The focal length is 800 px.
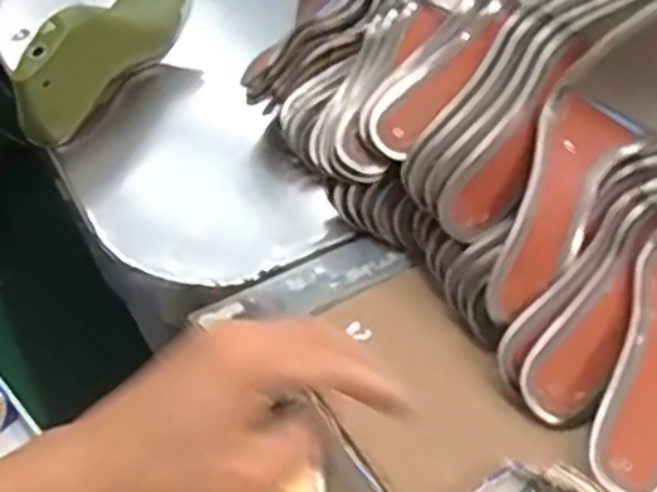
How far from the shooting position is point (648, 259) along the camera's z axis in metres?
0.512

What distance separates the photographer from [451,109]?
536 millimetres

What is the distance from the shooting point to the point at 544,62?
538 mm

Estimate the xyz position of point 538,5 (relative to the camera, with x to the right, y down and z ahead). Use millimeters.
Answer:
(141, -166, 557)

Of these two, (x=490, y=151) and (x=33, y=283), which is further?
(x=33, y=283)

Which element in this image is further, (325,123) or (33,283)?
(33,283)

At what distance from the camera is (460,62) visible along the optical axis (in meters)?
0.559

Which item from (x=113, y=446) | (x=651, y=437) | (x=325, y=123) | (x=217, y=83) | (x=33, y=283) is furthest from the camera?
(x=33, y=283)

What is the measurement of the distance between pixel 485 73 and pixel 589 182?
9.7 cm

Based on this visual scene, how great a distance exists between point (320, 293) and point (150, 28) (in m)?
0.320

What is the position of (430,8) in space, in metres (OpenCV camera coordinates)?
(0.077, -0.185, 0.620)

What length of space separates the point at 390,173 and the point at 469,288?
0.101 m

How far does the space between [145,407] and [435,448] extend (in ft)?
0.689

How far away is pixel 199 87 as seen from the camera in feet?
2.905

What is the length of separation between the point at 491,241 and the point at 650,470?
0.151 meters

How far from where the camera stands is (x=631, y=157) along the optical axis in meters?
0.548

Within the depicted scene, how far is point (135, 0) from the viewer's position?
29.32 inches

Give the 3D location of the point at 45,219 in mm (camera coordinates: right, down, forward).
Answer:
(-528, -52, 1443)

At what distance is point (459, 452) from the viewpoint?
0.473 meters

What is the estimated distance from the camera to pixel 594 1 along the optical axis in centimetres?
54.1

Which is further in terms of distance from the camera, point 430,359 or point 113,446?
point 430,359

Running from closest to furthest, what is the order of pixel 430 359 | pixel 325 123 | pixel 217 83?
pixel 430 359 < pixel 325 123 < pixel 217 83

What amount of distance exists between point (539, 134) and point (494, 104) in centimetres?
3.5
